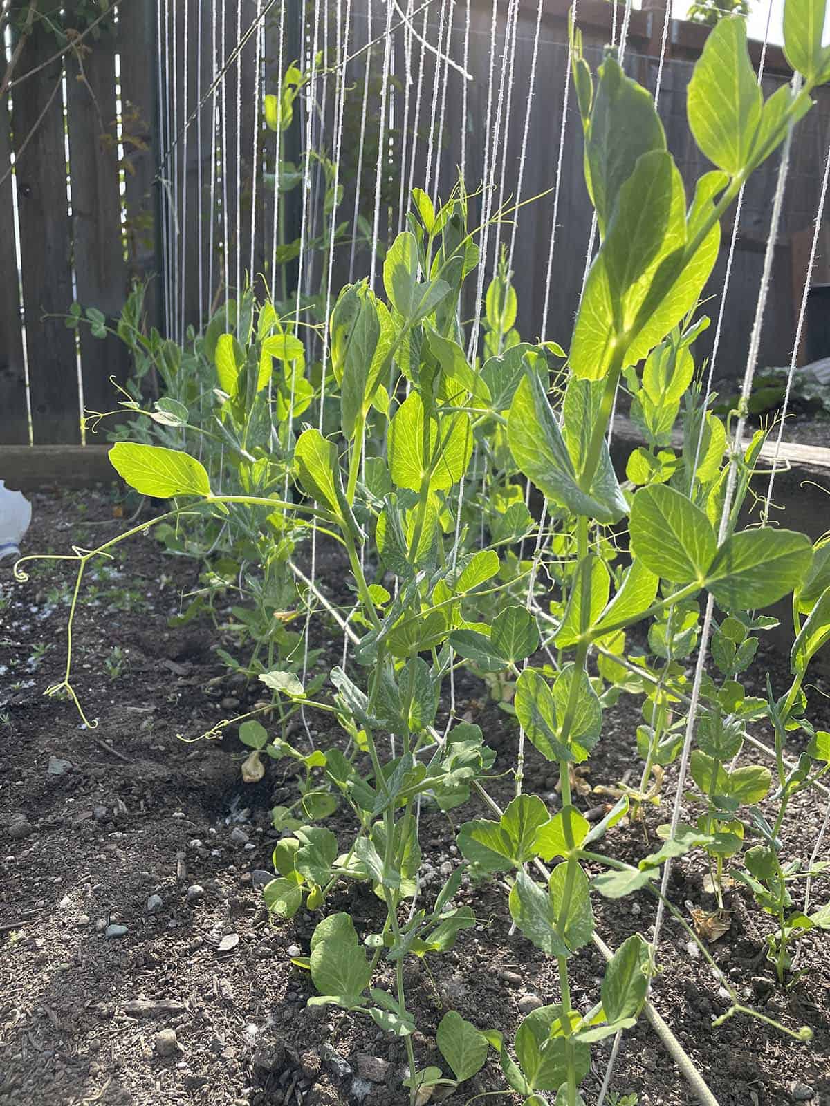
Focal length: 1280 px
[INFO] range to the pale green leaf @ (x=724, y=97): 15.5 inches
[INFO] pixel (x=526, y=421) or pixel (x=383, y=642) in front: pixel (x=526, y=421)
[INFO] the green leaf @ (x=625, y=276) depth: 16.0 inches
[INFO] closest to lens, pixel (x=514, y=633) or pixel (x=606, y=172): pixel (x=606, y=172)
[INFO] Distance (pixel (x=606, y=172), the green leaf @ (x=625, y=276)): 1.3 inches
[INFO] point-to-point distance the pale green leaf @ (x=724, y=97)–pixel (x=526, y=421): 4.7 inches
